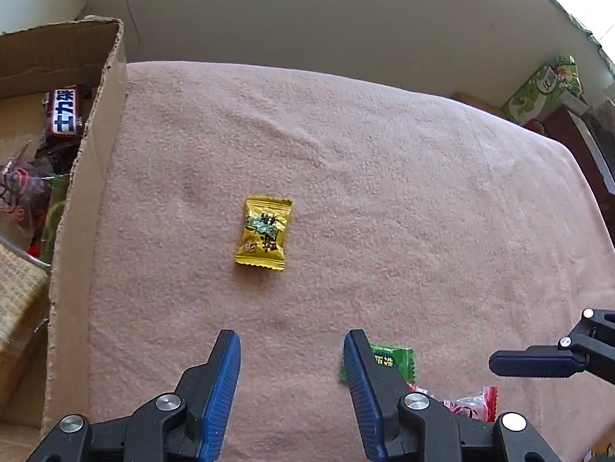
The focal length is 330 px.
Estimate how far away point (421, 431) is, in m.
0.067
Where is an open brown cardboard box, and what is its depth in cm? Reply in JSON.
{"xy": [81, 197], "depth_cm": 13.3}
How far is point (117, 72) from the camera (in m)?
0.164
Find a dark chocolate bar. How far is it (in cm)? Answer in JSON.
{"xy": [65, 110], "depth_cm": 15.9}
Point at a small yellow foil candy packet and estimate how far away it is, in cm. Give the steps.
Pixel: (264, 232)
Endpoints: (242, 229), (286, 235)
Apparent span = √((286 - 242)² + (235 - 229)²) = 44 px
Physical span ≈ 2.6 cm
Distance from the camera = focal length · physical span / apparent span = 330 · 2.6 / 44 = 19.5 cm
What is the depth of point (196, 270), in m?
0.182
